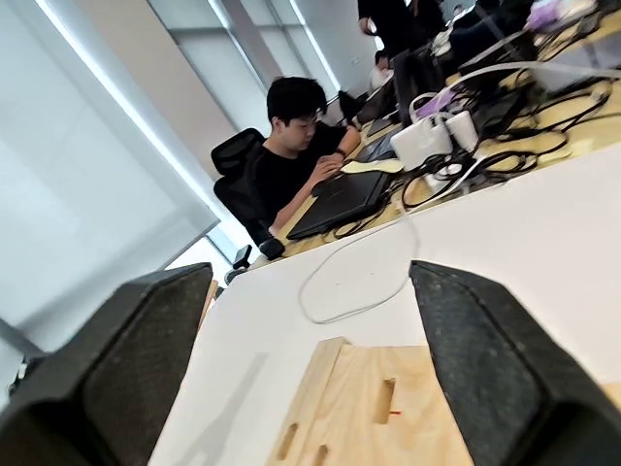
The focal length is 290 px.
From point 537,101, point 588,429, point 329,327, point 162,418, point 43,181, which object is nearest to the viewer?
point 588,429

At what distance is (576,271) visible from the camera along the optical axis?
0.793ft

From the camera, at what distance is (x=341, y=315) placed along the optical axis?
0.374 m

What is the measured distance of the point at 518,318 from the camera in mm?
60

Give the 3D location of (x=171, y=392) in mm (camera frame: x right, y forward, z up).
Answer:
(-35, 76, -36)

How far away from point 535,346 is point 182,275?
82 millimetres

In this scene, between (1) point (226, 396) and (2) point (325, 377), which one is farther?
(1) point (226, 396)

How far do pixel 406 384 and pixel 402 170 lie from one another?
575mm

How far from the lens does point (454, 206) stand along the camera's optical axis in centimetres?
43.0

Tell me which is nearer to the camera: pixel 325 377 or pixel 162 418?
pixel 162 418

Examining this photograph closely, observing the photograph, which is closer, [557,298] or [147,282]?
[147,282]

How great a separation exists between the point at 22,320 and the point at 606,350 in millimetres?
1556

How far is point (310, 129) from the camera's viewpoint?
41.27 inches

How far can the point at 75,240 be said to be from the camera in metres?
1.291

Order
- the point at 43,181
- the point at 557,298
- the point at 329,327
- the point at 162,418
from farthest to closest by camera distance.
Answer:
the point at 43,181 > the point at 329,327 > the point at 557,298 > the point at 162,418

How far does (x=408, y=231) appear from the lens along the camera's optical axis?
0.446 meters

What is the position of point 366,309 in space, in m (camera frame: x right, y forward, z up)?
(0.068, 0.357, -0.071)

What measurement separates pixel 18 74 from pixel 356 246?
5.693ft

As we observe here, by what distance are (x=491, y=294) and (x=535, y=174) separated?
16.33 inches

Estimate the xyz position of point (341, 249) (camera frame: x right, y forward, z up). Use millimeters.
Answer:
(56, 533, 3)

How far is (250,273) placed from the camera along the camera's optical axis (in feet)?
2.341

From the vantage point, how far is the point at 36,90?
1306mm

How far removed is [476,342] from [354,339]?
27.3cm
